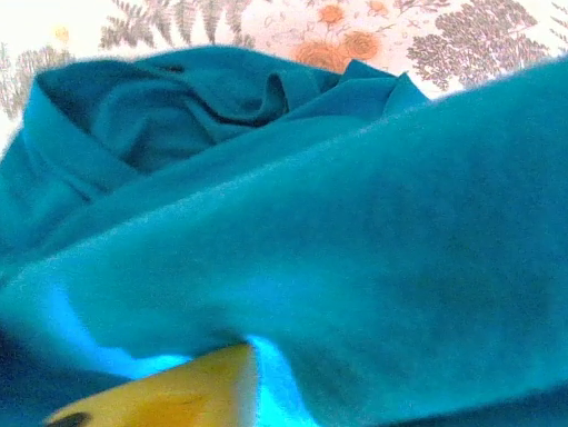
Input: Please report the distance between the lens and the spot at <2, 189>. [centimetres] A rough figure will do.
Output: 25 centimetres.
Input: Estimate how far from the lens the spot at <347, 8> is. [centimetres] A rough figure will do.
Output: Around 37 centimetres.
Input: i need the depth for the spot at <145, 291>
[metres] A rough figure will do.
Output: It's roughly 0.09 metres from the lens.
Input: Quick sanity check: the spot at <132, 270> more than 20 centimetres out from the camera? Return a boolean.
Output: false
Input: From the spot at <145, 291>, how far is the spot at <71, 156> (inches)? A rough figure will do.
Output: ~8 inches
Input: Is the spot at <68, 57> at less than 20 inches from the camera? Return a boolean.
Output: true
